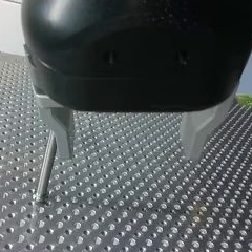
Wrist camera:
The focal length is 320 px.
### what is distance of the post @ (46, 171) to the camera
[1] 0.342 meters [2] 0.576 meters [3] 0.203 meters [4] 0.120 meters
1

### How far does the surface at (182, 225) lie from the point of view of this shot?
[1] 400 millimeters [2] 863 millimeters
1

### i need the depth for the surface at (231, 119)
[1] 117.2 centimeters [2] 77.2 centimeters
2

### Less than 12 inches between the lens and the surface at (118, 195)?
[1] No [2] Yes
1

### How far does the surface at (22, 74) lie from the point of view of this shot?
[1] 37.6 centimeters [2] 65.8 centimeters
2

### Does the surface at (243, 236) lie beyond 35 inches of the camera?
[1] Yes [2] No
2

